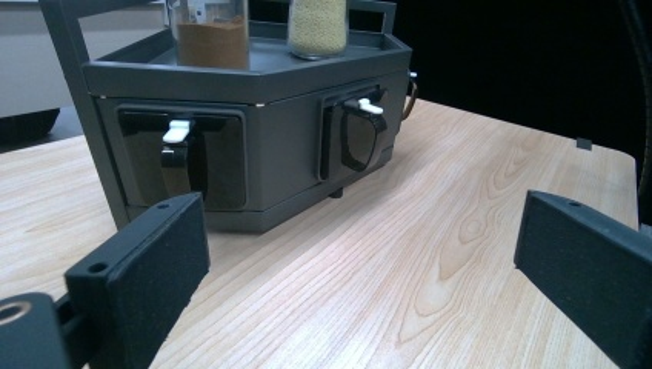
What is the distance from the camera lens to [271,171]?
0.29m

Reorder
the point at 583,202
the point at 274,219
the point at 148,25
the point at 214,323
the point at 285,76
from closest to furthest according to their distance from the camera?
1. the point at 214,323
2. the point at 285,76
3. the point at 274,219
4. the point at 583,202
5. the point at 148,25

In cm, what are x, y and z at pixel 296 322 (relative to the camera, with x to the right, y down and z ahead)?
(-1.9, 9.1, 22.0)

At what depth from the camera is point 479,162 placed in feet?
1.58

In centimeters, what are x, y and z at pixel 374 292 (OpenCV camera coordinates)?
(3.7, 8.1, 24.8)

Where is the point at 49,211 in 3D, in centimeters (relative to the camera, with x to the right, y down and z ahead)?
(-25.6, 2.5, 30.8)

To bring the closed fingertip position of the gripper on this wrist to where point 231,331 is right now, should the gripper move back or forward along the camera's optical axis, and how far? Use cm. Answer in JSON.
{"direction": "forward", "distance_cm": 9.8}

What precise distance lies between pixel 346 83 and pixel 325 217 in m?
0.13

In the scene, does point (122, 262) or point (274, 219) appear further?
point (274, 219)

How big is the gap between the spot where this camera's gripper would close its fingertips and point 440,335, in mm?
156

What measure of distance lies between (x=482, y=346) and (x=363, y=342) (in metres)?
0.08

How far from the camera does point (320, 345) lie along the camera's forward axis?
20.6cm

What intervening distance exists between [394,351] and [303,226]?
14.0 centimetres

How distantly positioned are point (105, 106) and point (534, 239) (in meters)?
0.28

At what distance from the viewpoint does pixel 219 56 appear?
0.28 metres

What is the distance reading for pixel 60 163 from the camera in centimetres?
39.1

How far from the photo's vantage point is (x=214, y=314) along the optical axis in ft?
0.72

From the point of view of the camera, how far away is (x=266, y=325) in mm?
216

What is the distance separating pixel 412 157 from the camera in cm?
48.0

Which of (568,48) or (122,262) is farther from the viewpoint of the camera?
(568,48)

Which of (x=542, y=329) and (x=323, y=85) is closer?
(x=542, y=329)

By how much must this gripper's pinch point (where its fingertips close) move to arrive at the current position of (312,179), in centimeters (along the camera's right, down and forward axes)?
(-2.2, -1.2, 22.4)

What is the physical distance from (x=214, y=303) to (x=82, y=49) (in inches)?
7.70

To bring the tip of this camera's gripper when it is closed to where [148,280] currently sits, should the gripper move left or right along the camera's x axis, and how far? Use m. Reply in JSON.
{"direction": "left", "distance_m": 0.046}

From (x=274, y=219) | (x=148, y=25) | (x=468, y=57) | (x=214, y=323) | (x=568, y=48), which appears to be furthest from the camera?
(x=148, y=25)

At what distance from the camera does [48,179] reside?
1.179 ft

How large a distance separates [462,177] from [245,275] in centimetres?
31.1
